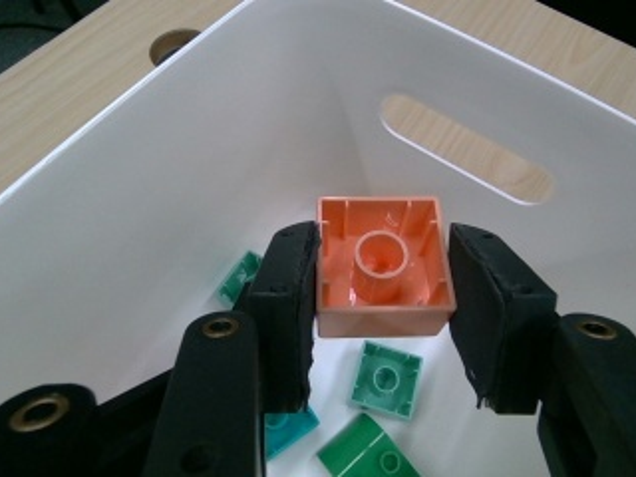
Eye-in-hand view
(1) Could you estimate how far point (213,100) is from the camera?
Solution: The camera is 0.163 m from point (213,100).
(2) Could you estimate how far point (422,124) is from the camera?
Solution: The camera is 0.320 m from point (422,124).
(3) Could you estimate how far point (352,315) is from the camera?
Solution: The camera is 0.091 m from point (352,315).
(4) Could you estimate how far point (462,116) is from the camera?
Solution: The camera is 0.173 m from point (462,116).
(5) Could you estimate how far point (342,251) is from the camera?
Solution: The camera is 0.100 m from point (342,251).
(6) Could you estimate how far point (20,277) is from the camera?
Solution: The camera is 0.131 m from point (20,277).
